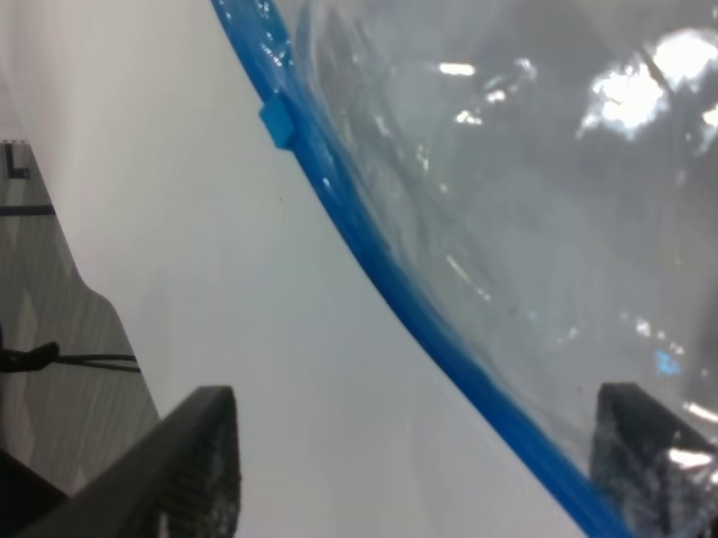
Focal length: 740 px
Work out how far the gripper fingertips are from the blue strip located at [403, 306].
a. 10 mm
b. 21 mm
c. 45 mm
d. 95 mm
d
